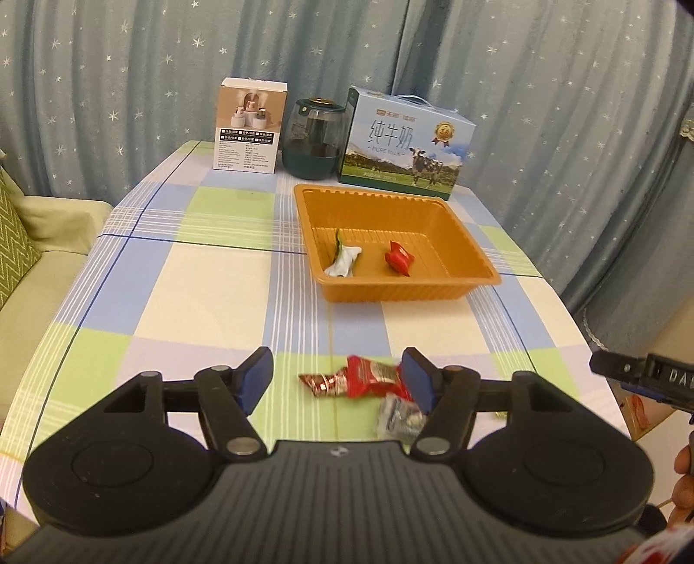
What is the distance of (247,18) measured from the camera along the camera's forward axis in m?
0.585

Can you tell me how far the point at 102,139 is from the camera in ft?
2.356

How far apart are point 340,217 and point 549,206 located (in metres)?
1.000

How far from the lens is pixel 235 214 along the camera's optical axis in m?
0.504

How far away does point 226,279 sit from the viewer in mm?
396

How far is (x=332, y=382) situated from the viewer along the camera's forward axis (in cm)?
30.3

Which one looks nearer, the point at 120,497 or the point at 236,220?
the point at 120,497

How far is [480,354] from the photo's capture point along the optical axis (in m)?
0.387

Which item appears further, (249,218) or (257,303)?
(249,218)

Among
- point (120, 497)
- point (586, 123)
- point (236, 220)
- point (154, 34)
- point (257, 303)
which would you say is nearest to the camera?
point (120, 497)

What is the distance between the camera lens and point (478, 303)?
0.470 metres

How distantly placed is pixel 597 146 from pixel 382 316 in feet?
3.708

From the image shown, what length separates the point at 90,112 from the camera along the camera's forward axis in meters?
0.658

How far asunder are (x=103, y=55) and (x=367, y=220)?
846 mm

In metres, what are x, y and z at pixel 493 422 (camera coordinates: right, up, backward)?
(0.175, -0.166, -0.308)

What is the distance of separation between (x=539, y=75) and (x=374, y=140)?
0.609 m

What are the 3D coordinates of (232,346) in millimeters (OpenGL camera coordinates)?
(-112, -75, -325)
